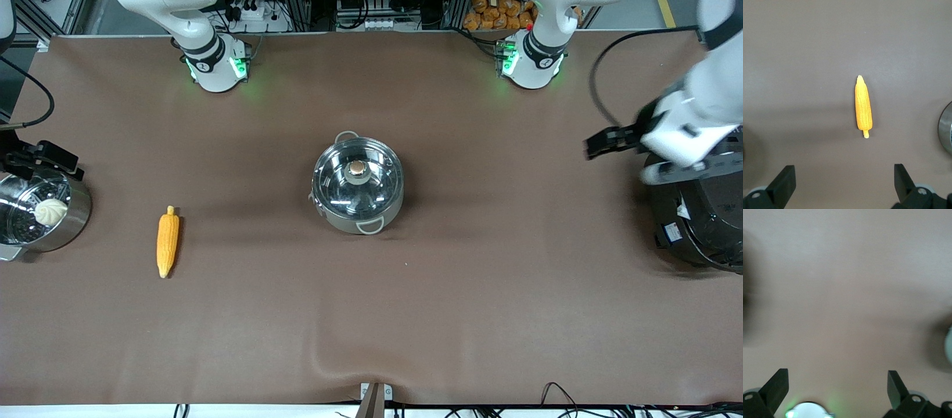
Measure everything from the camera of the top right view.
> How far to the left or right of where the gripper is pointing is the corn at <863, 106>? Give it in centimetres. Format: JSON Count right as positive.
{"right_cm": 3.8}
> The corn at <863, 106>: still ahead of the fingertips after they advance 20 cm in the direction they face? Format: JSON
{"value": true}
